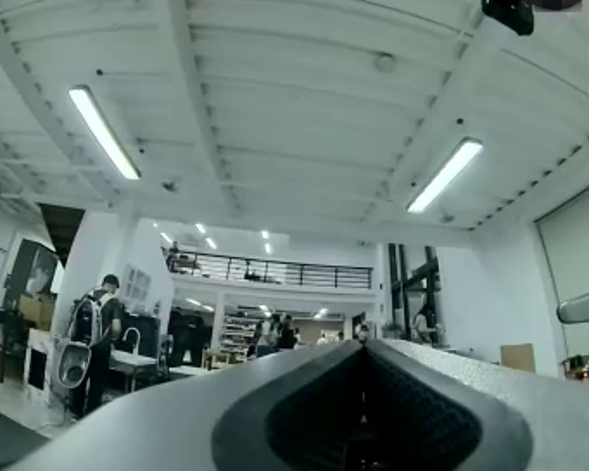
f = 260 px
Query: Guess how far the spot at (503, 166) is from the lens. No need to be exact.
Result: 2.2 m
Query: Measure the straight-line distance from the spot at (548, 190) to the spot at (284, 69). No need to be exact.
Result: 3.3 m
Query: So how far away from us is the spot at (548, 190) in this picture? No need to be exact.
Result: 2.2 m
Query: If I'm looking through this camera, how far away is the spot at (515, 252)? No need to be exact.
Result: 2.8 m
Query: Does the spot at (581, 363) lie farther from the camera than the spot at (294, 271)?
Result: no
